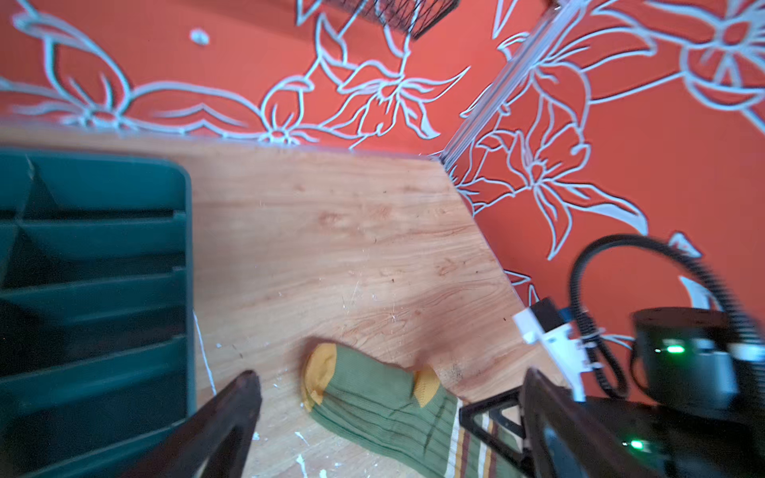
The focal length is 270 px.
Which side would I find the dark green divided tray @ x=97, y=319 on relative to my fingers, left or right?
left

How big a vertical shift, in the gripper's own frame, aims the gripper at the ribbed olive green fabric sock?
24.7 cm down

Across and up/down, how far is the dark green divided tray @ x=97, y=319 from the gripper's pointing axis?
27.8 cm left / 9.9 cm down

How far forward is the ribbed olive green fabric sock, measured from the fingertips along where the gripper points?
14.6 cm

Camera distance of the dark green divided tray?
25.7 cm

